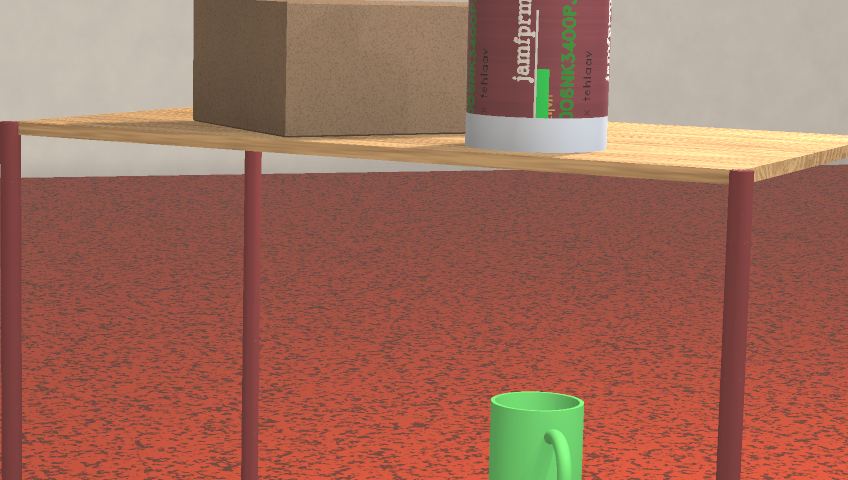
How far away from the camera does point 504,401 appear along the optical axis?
140.7 cm

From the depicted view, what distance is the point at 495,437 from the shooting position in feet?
4.514

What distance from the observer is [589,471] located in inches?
61.90

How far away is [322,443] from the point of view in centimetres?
164.6

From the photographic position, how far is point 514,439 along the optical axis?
136.2 centimetres

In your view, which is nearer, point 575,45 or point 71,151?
point 575,45

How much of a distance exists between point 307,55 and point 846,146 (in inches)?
10.20

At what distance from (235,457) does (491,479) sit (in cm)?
28.7

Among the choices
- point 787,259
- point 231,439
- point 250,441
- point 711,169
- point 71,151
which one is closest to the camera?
point 711,169

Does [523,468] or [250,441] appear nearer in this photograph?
[250,441]

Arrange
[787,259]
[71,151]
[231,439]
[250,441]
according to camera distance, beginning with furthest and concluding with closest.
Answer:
[71,151], [787,259], [231,439], [250,441]

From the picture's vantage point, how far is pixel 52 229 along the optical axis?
9.741 feet

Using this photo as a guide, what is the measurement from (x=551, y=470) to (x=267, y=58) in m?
0.531

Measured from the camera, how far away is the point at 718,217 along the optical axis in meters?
3.324

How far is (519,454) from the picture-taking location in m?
1.362

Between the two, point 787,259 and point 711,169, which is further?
point 787,259

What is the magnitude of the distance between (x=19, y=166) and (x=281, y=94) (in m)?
0.147

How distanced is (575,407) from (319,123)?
0.511m

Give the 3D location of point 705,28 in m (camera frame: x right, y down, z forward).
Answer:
(0.599, -0.450, 4.208)

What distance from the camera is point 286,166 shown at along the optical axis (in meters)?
3.894

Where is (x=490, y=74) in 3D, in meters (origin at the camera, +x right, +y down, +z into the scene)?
(0.029, -0.072, 0.861)

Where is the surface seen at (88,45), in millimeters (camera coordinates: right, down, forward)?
(-631, -366, 3715)

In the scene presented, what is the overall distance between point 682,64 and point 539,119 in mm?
3395
